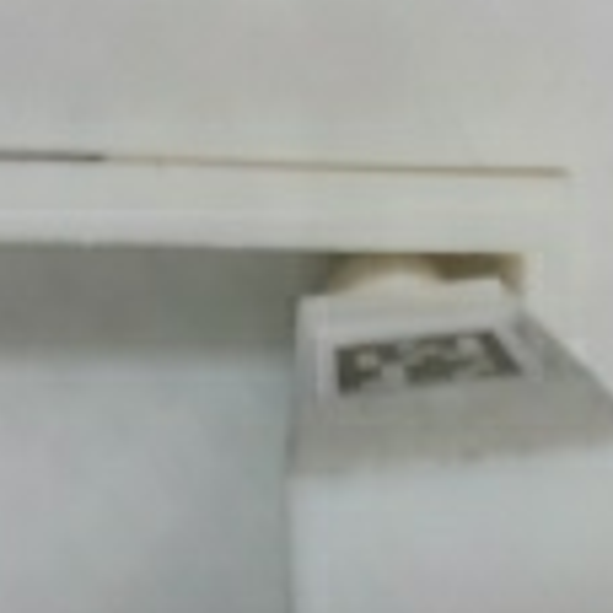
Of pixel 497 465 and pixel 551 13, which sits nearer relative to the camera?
pixel 497 465

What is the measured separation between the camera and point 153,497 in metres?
0.162

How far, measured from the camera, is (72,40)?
0.427 feet

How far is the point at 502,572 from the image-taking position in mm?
72

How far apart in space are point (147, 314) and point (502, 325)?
80mm

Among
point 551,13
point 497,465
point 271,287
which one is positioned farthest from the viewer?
point 271,287

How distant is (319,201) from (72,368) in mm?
55

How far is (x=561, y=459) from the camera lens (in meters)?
0.072

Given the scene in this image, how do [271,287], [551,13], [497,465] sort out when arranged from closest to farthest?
[497,465], [551,13], [271,287]

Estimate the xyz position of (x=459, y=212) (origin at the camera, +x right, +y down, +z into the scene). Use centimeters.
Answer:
(2.3, -0.8, 13.0)

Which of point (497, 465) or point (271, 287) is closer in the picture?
point (497, 465)

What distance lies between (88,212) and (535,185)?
67 millimetres

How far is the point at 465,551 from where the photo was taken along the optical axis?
7.3 cm

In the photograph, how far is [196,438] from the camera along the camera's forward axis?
0.528 ft

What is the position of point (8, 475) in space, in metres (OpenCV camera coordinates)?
(-0.054, 0.018, 0.163)

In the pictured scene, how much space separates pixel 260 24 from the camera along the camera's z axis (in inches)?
5.07

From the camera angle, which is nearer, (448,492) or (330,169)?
(448,492)

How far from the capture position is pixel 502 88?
0.420 feet

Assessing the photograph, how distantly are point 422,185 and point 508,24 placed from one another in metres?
0.019

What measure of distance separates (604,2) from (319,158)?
0.148 ft

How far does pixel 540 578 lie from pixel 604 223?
2.59 inches

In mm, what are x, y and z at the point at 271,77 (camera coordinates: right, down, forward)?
(-5, -19, 129)

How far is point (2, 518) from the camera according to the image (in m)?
0.164
